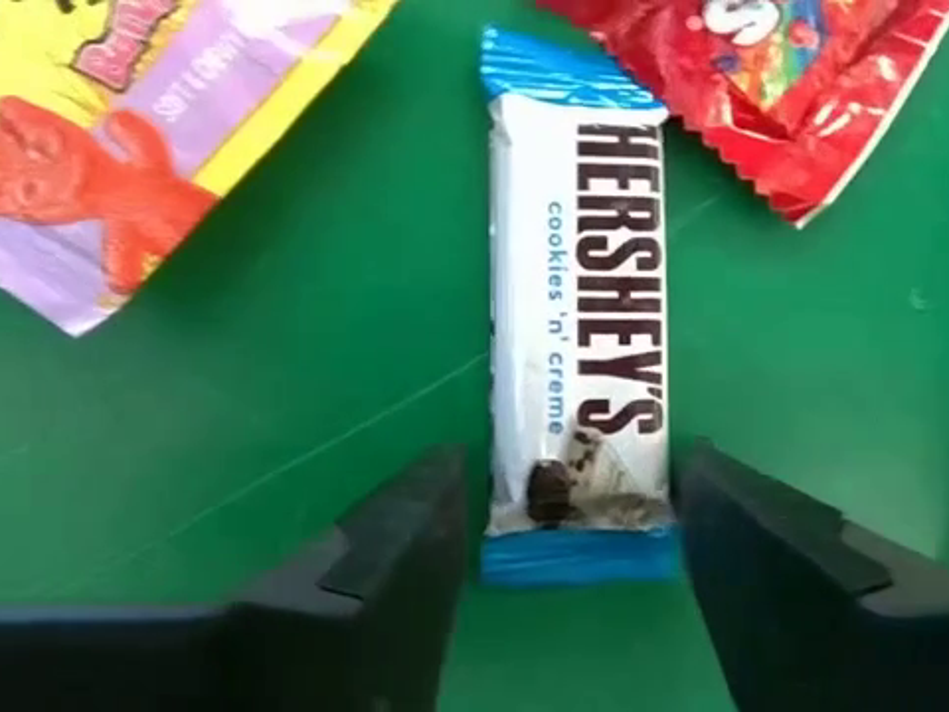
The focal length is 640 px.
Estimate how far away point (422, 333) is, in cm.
9.9
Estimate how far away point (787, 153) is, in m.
0.10
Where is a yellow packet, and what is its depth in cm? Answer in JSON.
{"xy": [89, 137], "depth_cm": 7.8}
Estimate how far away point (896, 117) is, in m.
0.11
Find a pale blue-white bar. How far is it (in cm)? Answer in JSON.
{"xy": [578, 297], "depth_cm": 9.7}
